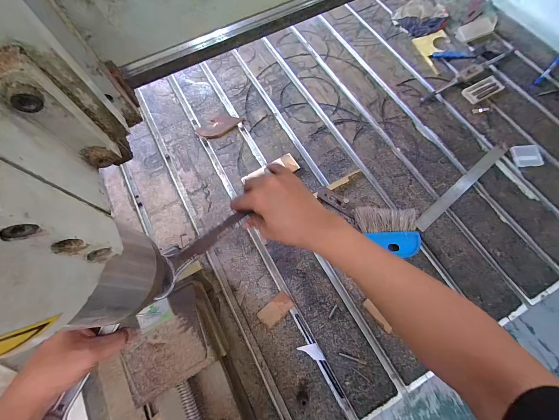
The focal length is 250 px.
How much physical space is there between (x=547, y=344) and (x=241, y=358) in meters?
1.520

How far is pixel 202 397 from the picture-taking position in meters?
0.381

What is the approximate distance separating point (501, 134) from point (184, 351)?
831 mm

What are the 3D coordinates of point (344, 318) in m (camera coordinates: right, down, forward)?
(0.126, 0.209, 0.481)

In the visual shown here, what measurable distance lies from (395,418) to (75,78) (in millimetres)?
1465

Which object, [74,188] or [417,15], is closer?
[74,188]

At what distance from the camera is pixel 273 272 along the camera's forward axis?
51.6 cm

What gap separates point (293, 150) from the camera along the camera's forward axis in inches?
24.19

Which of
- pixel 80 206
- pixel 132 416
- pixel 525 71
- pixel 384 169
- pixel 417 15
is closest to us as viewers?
pixel 80 206

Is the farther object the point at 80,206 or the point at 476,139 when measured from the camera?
the point at 476,139

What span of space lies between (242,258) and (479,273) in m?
0.490

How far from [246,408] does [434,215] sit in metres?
0.527

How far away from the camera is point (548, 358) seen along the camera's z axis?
117.1 cm

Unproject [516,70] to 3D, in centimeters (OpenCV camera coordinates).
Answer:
(63.7, -37.6, 67.1)

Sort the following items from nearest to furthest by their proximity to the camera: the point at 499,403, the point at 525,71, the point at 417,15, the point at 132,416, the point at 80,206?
the point at 80,206 < the point at 499,403 < the point at 132,416 < the point at 525,71 < the point at 417,15

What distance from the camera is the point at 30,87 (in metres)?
0.126

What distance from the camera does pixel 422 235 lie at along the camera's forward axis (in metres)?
0.538

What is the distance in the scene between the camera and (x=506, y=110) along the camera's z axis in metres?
0.662

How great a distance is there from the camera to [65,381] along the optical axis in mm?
247

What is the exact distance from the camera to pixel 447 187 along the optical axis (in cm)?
57.6

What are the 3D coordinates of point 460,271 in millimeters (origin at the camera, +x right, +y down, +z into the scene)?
(373, 126, 514)

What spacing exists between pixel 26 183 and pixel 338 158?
22.30 inches
